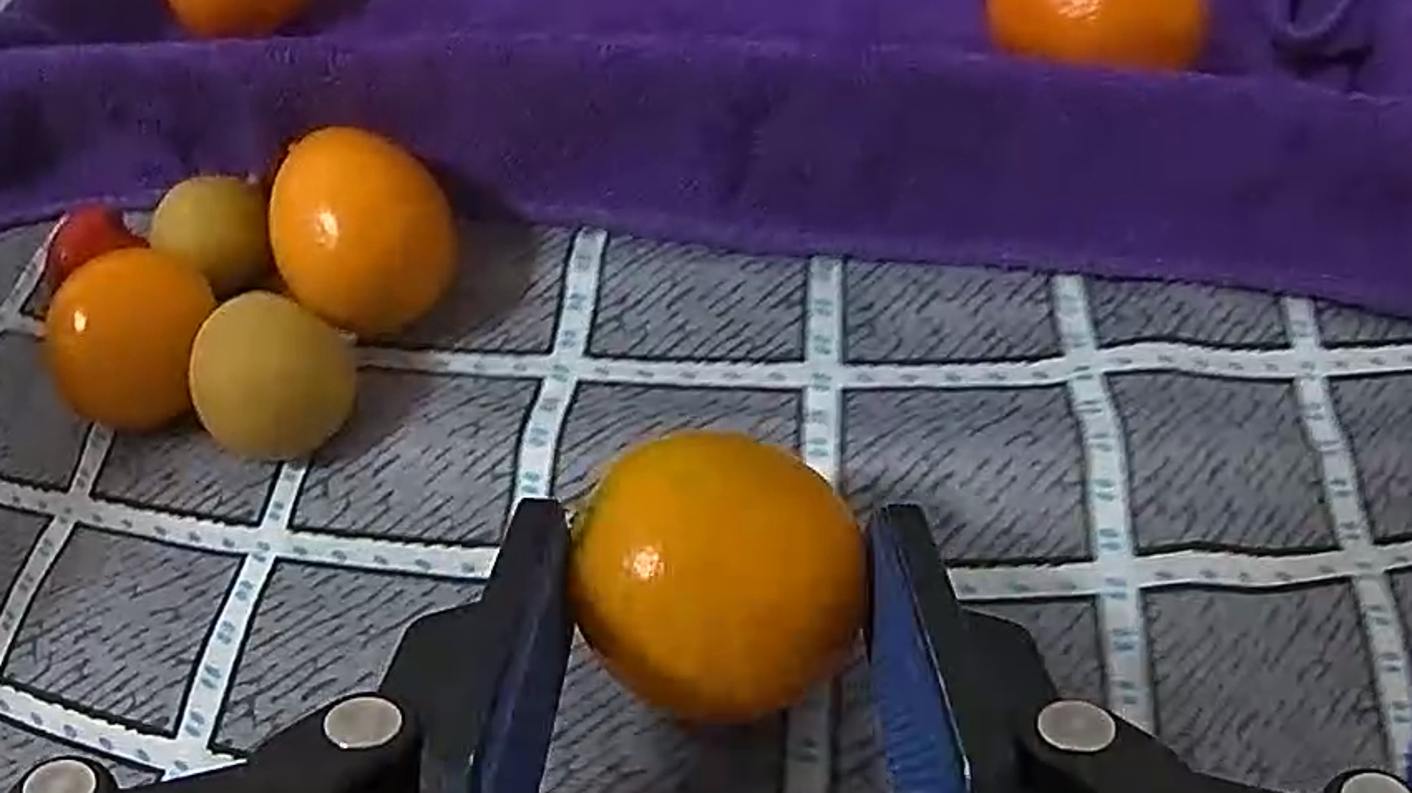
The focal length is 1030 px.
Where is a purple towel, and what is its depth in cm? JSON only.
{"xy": [785, 73], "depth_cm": 15.8}
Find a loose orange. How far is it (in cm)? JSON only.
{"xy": [719, 579], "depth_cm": 9.8}
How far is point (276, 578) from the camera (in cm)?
13.9
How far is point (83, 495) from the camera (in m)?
0.149
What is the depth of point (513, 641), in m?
0.086
